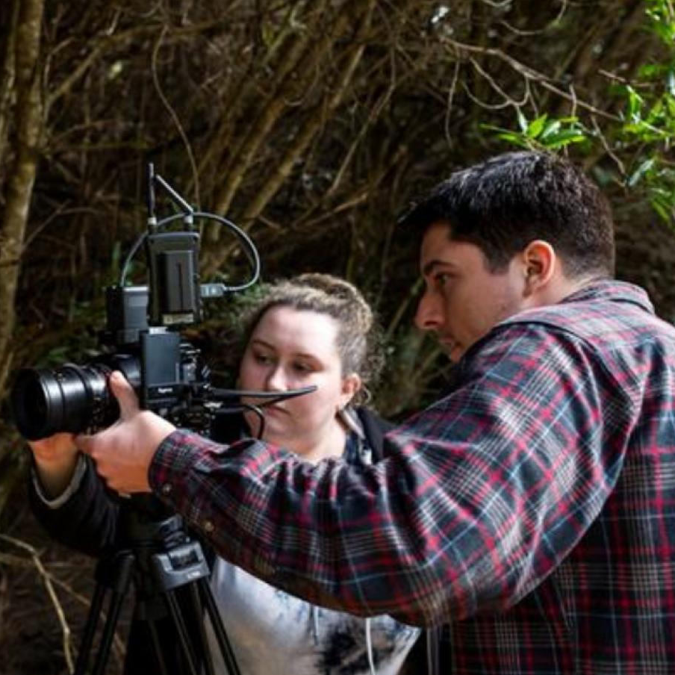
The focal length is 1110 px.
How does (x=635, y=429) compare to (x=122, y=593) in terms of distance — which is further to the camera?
(x=122, y=593)

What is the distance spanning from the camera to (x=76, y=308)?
9.79 ft

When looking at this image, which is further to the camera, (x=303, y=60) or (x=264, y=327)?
(x=303, y=60)

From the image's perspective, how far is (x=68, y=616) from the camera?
3506mm

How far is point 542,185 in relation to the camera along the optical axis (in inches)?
54.3

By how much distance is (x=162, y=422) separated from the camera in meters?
1.24

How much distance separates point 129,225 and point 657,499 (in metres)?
2.43

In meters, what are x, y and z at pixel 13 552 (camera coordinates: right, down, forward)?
(-1.02, 0.68, 3.50)

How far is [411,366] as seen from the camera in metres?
3.73

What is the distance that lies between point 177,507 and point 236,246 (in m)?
1.99

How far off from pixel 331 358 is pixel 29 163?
87 cm

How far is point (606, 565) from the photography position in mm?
1195

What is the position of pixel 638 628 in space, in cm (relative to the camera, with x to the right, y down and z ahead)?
(32, 31, 119)

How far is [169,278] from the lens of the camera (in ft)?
4.62

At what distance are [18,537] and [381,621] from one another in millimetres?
2113

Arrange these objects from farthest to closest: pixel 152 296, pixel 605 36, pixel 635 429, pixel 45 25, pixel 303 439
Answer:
pixel 605 36 → pixel 45 25 → pixel 303 439 → pixel 152 296 → pixel 635 429

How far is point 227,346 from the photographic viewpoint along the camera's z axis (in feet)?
10.1

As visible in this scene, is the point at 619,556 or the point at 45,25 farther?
the point at 45,25

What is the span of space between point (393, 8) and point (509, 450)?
2.11 metres

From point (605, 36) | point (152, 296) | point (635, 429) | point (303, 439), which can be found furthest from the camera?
point (605, 36)

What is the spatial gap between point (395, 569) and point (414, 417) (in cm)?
18

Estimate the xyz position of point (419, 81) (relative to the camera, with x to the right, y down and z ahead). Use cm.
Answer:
(25, -79, 342)

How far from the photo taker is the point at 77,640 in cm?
344
